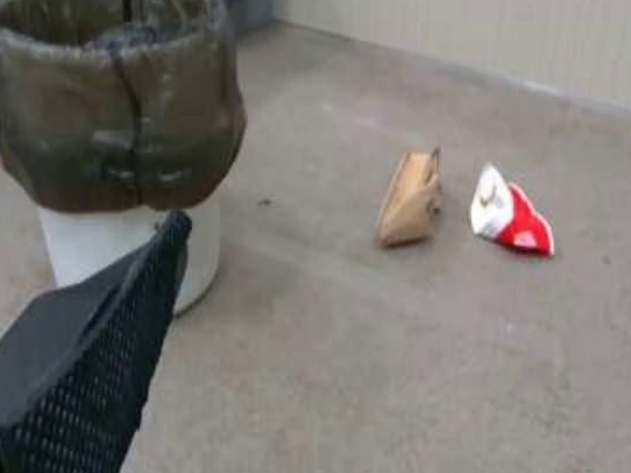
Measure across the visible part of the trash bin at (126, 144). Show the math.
True size ≈ 25.4 cm
Edge pixels: (1, 162), (243, 129)
Size in the image = √((243 − 1)² + (162 − 129)²) = 244 px
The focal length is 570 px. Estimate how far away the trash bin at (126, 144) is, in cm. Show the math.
Distance from the camera = focal length × true size ÷ size in the image = 570 × 25.4 ÷ 244 = 59.3 cm
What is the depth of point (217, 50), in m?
0.601
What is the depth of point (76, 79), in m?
0.533
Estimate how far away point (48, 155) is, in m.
0.568
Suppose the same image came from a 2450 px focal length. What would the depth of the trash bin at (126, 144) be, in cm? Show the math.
Distance from the camera = focal length × true size ÷ size in the image = 2450 × 25.4 ÷ 244 = 255.0 cm
